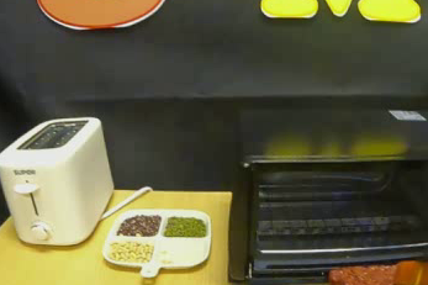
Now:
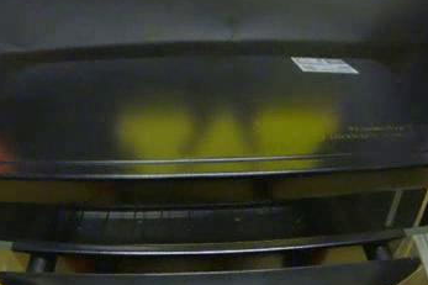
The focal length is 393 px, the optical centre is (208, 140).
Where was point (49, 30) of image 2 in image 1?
[224, 82]
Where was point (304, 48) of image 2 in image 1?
[388, 102]
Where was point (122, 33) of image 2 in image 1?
[273, 87]
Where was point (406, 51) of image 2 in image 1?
out of view
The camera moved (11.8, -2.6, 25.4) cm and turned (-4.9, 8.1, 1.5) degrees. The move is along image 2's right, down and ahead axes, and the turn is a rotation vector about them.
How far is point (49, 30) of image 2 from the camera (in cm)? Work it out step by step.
Same point in image 1: (224, 82)
Lens distortion: too large to triangulate
Depth by eye ≈ 43.2 cm
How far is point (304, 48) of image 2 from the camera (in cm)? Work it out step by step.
Same point in image 1: (388, 102)
Lens distortion: too large to triangulate
Depth by eye ≈ 49.0 cm
